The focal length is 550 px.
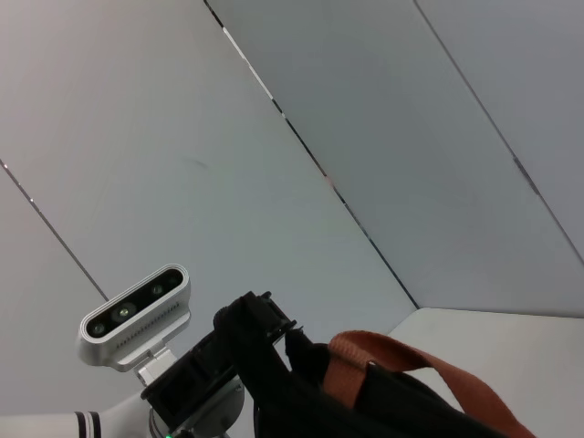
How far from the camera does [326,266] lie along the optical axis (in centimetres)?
102.0

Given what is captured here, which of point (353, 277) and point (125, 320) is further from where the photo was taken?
point (353, 277)

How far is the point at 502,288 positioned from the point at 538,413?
0.822 ft

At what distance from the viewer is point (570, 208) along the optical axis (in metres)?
0.641

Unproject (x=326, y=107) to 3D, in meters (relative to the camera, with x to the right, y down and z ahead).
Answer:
(0.046, -0.186, 0.907)

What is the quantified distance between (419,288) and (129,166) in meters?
0.552

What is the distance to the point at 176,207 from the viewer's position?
93.3 centimetres

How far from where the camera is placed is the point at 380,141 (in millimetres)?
852

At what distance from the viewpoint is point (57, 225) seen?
2.848ft

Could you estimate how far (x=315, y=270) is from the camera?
1013 mm

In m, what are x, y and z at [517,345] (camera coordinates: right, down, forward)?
(0.295, 0.168, 0.748)

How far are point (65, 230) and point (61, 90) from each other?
0.222m

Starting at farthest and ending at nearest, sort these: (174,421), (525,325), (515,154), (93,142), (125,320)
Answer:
(93,142), (525,325), (515,154), (125,320), (174,421)

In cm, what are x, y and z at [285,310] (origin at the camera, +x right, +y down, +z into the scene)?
(-2.3, 16.2, 98.7)

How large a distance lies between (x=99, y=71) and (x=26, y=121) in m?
0.140

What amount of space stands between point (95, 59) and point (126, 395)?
0.543 meters

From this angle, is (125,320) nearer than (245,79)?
Yes

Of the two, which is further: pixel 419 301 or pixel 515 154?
pixel 419 301

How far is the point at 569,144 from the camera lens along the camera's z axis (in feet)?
1.947

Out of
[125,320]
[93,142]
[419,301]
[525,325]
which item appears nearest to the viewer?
[125,320]

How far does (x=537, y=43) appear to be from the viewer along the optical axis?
55.7 cm

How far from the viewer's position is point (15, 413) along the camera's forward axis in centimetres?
82.8

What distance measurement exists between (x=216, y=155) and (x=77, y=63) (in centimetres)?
26.4
